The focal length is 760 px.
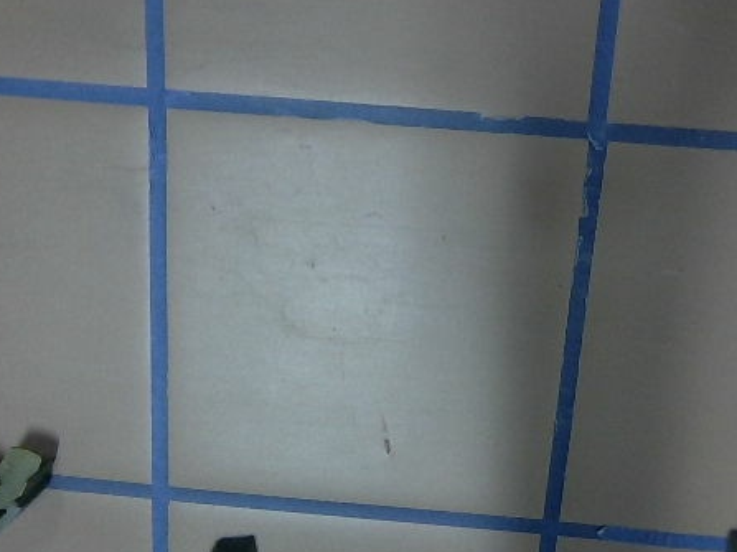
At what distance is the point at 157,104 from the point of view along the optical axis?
42.6 cm

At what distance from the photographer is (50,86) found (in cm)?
43.0

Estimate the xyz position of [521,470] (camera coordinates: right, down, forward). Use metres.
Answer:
(0.092, 0.117, 0.454)

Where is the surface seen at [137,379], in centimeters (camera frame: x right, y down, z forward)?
(-13.7, 6.2, 46.8)

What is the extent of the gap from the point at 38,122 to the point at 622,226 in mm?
326

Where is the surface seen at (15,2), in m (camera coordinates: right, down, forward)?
(-0.187, -0.146, 0.421)

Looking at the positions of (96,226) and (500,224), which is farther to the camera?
(96,226)

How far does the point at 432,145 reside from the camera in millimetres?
413

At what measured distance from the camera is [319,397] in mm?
458

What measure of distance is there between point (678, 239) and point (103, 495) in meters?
0.379

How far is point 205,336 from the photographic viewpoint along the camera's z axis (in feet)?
1.497

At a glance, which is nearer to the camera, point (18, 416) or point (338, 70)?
point (338, 70)

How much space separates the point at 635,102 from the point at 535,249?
9.4 centimetres

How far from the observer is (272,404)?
1.516 feet

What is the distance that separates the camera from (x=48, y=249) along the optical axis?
0.454m

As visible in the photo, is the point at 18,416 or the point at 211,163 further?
the point at 18,416

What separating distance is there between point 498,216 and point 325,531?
0.734 ft

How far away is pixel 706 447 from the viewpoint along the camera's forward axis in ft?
1.433

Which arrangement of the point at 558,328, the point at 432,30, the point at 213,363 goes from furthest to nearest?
the point at 213,363 → the point at 558,328 → the point at 432,30

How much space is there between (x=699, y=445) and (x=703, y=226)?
0.432 feet

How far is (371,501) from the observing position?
471 mm

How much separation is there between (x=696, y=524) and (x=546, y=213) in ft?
0.702

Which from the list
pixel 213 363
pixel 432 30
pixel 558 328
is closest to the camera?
pixel 432 30
